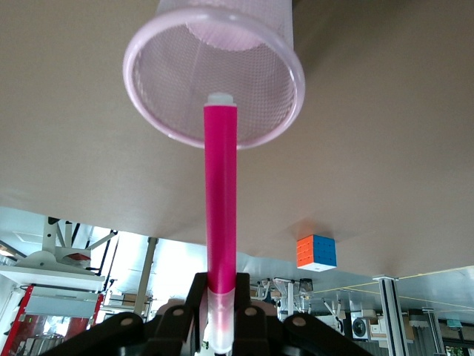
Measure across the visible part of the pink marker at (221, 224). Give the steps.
Actual size ≈ 1.4 cm
Edge pixels: (207, 224), (235, 224)
Size in the image = 235 − 207 = 28 px
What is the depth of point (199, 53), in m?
0.188
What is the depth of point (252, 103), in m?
0.191
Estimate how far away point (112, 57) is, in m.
0.235
